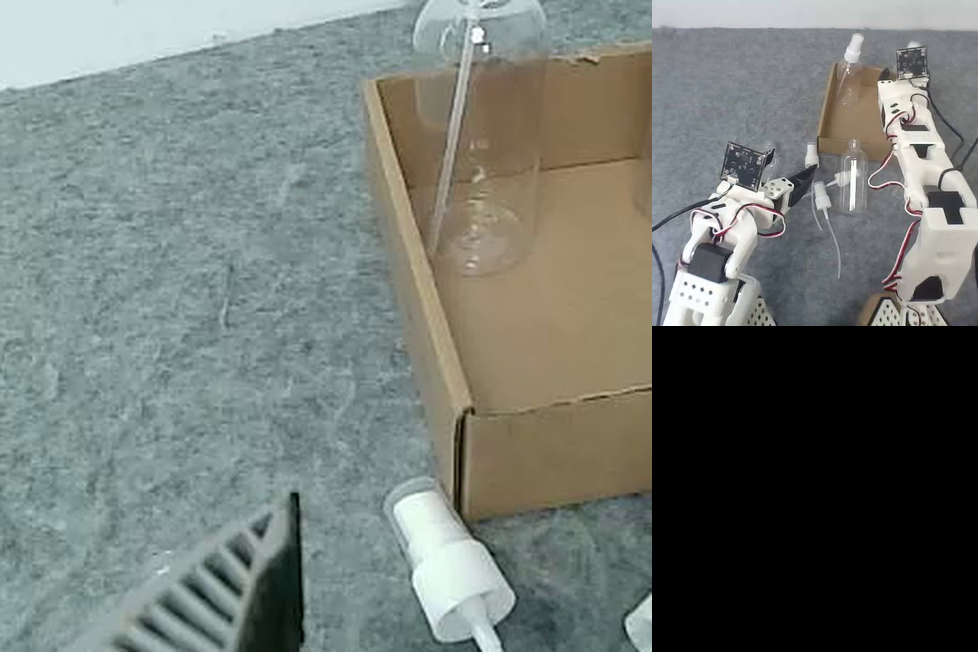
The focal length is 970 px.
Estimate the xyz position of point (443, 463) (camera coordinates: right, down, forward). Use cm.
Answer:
(3.5, 4.1, 28.5)

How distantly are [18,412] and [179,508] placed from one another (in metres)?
0.072

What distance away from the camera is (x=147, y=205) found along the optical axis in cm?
39.4

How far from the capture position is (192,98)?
1.421ft

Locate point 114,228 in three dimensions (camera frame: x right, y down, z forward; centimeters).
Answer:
(-8.1, -3.7, 38.7)

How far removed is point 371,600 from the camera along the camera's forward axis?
0.272m

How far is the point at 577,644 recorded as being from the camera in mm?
254

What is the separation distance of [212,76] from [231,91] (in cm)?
1.5

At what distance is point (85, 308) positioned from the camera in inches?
14.28

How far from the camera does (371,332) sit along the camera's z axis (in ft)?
1.126

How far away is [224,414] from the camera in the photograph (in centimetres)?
32.6

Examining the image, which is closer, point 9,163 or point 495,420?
point 495,420

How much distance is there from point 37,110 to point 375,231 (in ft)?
0.543

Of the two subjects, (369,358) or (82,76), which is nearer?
(369,358)

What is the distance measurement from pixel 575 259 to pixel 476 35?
0.103m

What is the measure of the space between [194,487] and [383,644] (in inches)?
3.19

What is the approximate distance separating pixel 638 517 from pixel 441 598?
0.074 meters

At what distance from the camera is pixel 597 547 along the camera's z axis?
0.274 m

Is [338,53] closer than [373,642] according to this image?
No

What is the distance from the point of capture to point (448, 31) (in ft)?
1.030

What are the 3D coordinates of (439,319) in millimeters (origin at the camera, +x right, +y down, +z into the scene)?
(34, -2, 285)
